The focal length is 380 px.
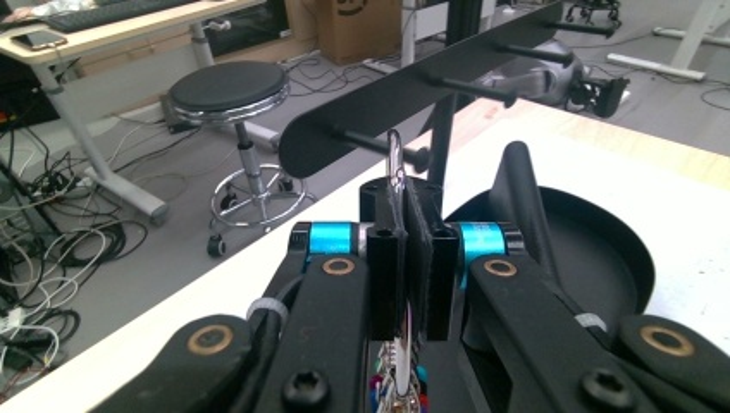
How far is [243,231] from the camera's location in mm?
1284

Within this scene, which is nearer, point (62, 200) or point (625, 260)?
point (625, 260)

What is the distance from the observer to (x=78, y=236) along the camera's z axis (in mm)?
1290

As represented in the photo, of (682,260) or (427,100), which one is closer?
(427,100)

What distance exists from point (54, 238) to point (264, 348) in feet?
5.25

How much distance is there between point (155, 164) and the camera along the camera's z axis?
5.367 feet

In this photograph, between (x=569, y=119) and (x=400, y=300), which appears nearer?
(x=400, y=300)

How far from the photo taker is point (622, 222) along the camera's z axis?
31.3 cm

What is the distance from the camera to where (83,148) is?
4.417ft

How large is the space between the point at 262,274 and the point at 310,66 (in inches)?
92.21

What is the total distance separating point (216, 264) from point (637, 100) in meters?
2.13

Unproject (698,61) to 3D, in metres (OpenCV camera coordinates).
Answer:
(1.989, -0.870, 2.220)

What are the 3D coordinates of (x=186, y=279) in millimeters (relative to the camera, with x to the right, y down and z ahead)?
(-545, 224, 1138)

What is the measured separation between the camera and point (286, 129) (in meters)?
0.13

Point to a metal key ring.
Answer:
[395,159]

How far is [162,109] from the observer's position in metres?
1.97

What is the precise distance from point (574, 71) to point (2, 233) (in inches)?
89.96

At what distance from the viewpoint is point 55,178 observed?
1469mm
